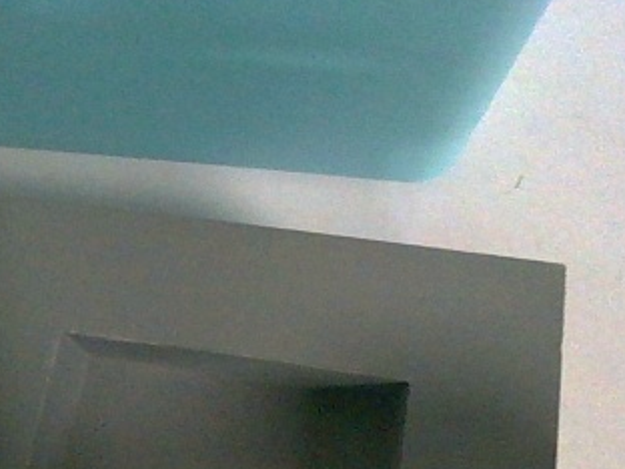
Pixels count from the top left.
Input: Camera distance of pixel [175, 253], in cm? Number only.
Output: 12.0
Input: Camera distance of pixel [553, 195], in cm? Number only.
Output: 21.6
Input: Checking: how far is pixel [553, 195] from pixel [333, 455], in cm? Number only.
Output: 12.5
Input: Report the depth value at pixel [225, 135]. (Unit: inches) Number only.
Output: 7.6
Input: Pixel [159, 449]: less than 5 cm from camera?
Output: No
